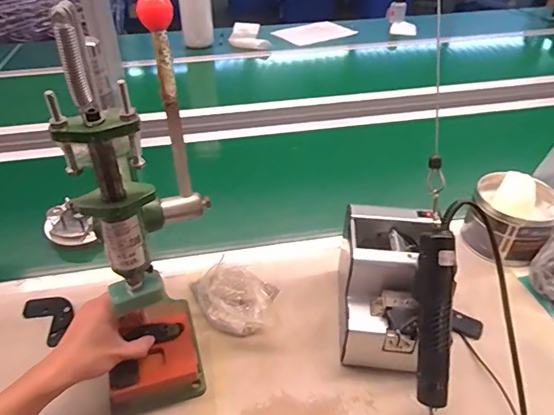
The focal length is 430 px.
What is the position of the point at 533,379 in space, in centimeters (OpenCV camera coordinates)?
(33.7, 22.5, 59.7)

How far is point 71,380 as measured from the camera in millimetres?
471

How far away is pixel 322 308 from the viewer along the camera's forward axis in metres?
0.67

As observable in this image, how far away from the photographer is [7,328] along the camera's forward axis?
2.026 feet

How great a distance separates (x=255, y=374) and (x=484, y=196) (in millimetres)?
498

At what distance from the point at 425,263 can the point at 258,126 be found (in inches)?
28.33

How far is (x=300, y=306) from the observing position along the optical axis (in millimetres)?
668

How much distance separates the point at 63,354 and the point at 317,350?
324 mm

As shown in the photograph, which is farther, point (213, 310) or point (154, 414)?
point (213, 310)

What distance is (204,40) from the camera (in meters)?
1.62

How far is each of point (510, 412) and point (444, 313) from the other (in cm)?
16.7

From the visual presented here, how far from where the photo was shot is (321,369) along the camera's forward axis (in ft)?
1.93

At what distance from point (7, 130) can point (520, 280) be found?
1219 mm

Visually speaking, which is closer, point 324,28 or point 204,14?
point 204,14

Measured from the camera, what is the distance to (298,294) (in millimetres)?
686

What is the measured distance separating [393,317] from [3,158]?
95.5cm

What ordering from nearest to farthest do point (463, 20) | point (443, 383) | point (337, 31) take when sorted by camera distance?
point (443, 383) → point (337, 31) → point (463, 20)

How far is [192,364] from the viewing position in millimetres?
535

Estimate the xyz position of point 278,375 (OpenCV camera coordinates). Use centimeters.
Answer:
(0.1, 21.8, 57.3)

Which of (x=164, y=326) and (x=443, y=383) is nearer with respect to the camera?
(x=443, y=383)

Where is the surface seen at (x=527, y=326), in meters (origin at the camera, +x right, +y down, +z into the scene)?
(0.363, 0.172, 0.656)

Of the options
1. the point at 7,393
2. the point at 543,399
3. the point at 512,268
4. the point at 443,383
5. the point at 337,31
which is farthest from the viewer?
the point at 337,31

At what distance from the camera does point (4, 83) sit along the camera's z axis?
1.48 m
